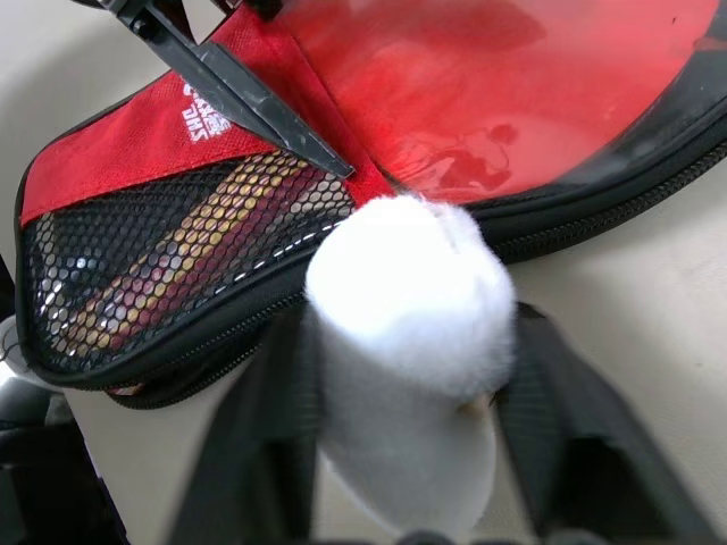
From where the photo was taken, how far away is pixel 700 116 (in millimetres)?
115

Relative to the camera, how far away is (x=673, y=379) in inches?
4.50

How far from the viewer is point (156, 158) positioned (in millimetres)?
153

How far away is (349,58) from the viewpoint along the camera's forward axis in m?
0.152

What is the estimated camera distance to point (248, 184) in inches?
5.39

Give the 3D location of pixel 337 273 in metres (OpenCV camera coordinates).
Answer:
(-0.003, 0.000, 0.079)

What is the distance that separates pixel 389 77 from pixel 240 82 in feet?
0.163

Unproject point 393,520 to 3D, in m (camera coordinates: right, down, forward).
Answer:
(0.007, 0.045, 0.081)

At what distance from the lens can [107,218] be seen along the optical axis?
15.3cm

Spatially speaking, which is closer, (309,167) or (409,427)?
(409,427)

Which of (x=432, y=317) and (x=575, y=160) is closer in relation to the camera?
(x=432, y=317)

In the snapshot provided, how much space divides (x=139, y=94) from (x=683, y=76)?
178 mm

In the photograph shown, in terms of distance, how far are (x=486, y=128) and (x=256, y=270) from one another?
0.258ft

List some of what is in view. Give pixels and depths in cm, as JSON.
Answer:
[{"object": "table tennis paddle", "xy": [172, 249], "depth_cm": 14.0}]

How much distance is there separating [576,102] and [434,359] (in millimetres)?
96

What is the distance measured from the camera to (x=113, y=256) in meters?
0.147

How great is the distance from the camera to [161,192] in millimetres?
149

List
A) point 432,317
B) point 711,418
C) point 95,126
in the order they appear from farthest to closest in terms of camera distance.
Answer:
point 95,126 > point 711,418 > point 432,317
